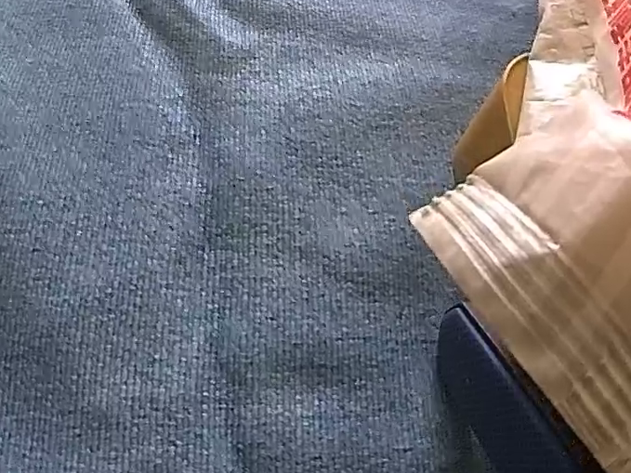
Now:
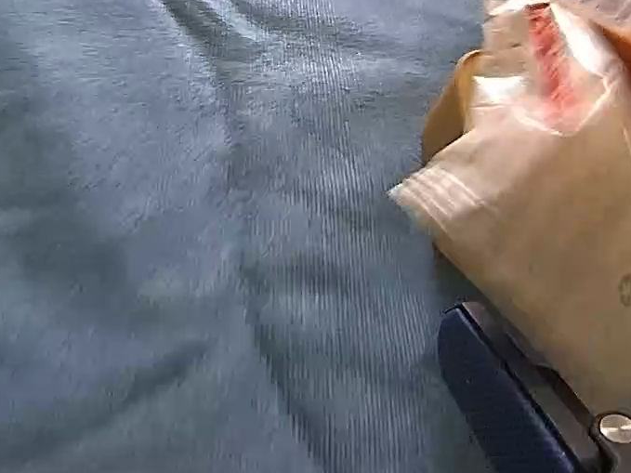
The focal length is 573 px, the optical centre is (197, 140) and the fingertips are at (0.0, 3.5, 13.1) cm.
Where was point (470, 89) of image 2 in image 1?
[523, 84]
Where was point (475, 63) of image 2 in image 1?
[527, 54]
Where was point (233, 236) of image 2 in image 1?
[209, 316]
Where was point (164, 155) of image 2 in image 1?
[123, 205]
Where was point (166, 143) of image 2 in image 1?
[125, 189]
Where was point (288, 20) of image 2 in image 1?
[282, 16]
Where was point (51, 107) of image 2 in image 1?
out of view
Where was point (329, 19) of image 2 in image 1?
[334, 12]
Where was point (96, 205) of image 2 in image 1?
[37, 276]
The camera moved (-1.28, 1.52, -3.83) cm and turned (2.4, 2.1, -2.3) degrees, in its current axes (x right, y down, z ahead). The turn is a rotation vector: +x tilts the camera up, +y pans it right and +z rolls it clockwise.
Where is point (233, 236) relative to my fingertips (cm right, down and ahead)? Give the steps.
In image 1: (209, 316)
Lens distortion: small
Corrected for the turn = (209, 316) rotated by (-2.4, -2.1, 2.3) degrees = (180, 343)
Shift in y = 343 - 236 = 107 px
Pixels from centre = 343 - 140 = 203 px
Depth = (focal length × move down - pixels from centre × move ahead) / shift = (573 × 1.52 - 203 × (-3.83)) / 107 = (870.96 - (-777.49)) / 107 = 1648.45 / 107 = 15.4 cm
Right of the camera = (x - centre x) × depth / focal length = (233 - 197) × 15.4 / 573 = 1.0 cm
Down from the camera = (y - centre y) × depth / focal length = (236 - 140) × 15.4 / 573 = 2.6 cm
Offset = (right, down, depth) - fingertips = (1.0, 2.6, 15.4) - (0.0, 3.5, 13.1) = (1.0, -0.9, 2.3) cm
Between the fingers? no
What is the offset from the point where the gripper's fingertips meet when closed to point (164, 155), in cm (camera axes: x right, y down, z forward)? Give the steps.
In image 1: (123, 205)
Lens distortion: small
Corrected for the turn = (123, 205) rotated by (-2.4, -2.1, 2.3) degrees = (98, 226)
Shift in y = 226 - 155 = 71 px
Pixels from centre = 226 - 140 = 86 px
Depth = (focal length × move down - pixels from centre × move ahead) / shift = (573 × 1.52 - 86 × (-3.83)) / 71 = (870.96 - (-329.38)) / 71 = 1200.34 / 71 = 16.9 cm
Right of the camera = (x - centre x) × depth / focal length = (164 - 197) × 16.9 / 573 = -1.0 cm
Down from the camera = (y - centre y) × depth / focal length = (155 - 140) × 16.9 / 573 = 0.4 cm
Offset = (right, down, depth) - fingertips = (-1.0, 0.4, 16.9) - (0.0, 3.5, 13.1) = (-1.0, -3.1, 3.8) cm
Between the fingers? no
